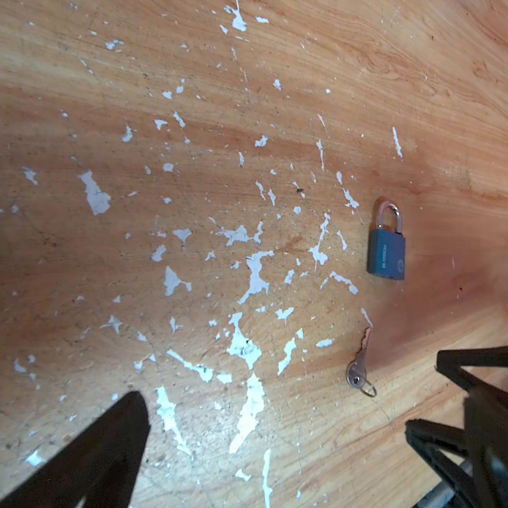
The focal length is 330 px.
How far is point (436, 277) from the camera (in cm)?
33.1
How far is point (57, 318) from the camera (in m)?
0.143
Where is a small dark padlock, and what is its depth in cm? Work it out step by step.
Position in the image: (387, 242)
Edge pixels: (385, 277), (388, 200)
Span in the image = sqrt((388 - 385)^2 + (277 - 200)^2) = 77 px
True span ≈ 6.6 cm
Depth = focal length * true span / span in the image = 330 * 6.6 / 77 = 28.3 cm
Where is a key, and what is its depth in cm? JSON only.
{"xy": [358, 382], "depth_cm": 24.8}
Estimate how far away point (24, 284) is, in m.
0.137
